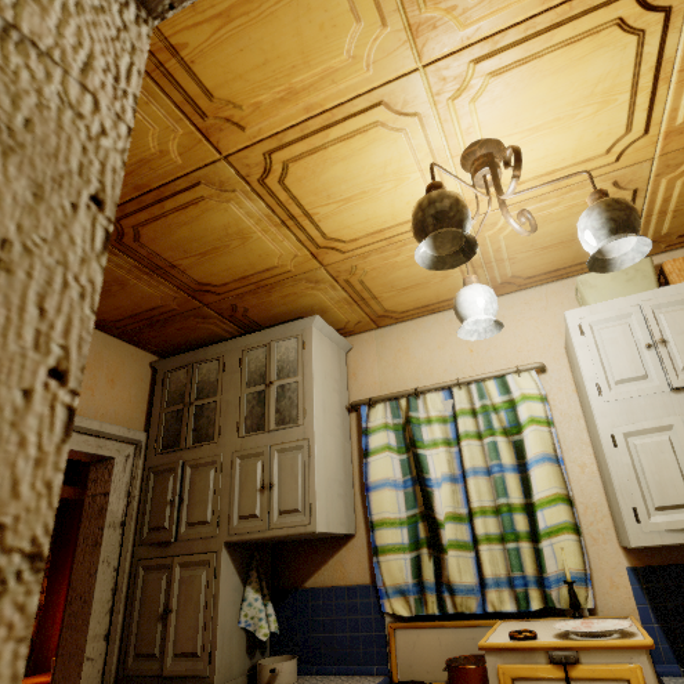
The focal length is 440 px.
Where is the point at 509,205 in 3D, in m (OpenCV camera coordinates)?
(0.83, -0.67, 2.15)

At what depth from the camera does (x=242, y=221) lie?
221cm

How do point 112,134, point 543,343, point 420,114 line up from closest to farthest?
point 112,134, point 420,114, point 543,343

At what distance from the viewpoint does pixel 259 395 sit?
2.84 meters

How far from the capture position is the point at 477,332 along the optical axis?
1990mm

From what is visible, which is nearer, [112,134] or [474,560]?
[112,134]

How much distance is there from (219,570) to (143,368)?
1.56 m

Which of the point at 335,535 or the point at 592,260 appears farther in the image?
the point at 335,535

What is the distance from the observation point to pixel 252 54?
1.52m

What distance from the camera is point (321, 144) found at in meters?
1.82

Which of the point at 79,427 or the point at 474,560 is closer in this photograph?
the point at 474,560

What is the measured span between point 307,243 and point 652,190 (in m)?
1.72

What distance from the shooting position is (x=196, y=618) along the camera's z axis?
2401 millimetres

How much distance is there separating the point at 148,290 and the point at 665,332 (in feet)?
8.94

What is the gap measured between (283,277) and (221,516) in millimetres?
1443

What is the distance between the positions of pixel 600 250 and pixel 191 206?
1736 millimetres

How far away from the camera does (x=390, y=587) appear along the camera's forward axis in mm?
2412

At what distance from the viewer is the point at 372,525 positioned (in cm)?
260

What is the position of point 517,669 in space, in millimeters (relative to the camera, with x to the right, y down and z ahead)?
(666, 1241, 1561)

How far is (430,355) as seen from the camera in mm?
2948

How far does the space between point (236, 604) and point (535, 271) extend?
2632 millimetres

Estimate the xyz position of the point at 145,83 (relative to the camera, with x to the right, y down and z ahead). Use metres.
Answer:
(-0.65, -0.87, 1.60)

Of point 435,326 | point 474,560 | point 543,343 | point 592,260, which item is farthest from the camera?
point 435,326
